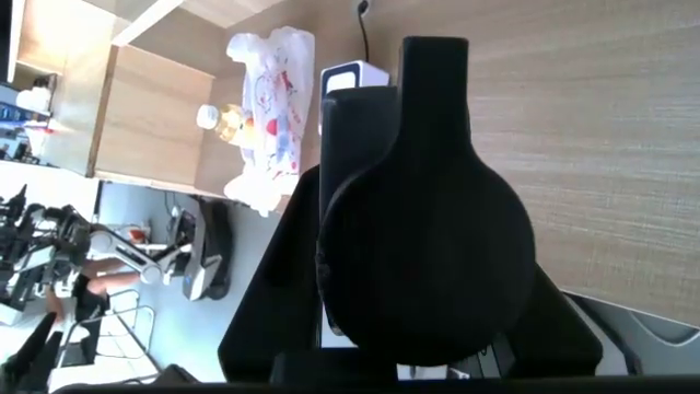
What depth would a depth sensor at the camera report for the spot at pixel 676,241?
About 28.9 cm.
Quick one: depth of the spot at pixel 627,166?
About 31.8 cm.
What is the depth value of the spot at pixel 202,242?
About 200.1 cm.
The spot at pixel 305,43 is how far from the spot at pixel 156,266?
About 175.7 cm.
